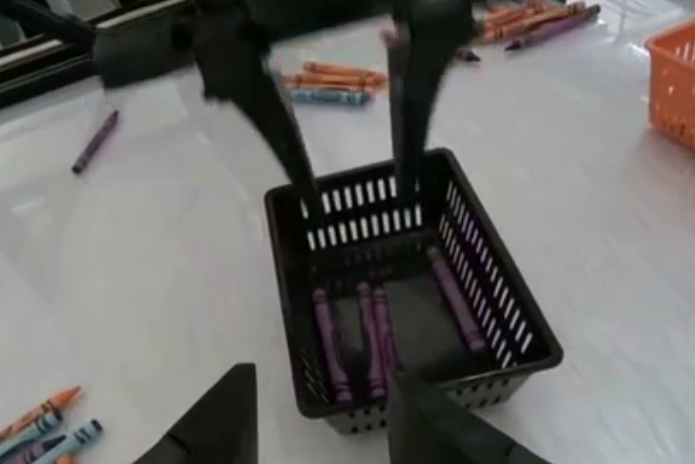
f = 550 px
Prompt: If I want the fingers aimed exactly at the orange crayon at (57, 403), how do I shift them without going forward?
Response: It needs 13.9 cm left and 11.8 cm down.

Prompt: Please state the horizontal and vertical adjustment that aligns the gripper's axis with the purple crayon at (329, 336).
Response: It's 2.2 cm right and 7.3 cm down in the gripper's frame.

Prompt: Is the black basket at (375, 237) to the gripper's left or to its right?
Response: The answer is right.

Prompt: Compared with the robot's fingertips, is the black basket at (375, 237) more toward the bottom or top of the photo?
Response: The black basket at (375, 237) is nearer the top of the photo than the robot's fingertips.

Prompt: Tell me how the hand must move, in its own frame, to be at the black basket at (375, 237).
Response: Measured from the fingertips in the end effector's frame, the black basket at (375, 237) lies 5.6 cm right, 3.1 cm down and 24.9 cm forward.

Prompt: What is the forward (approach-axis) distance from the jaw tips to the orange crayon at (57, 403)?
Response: 19.0 cm ahead.

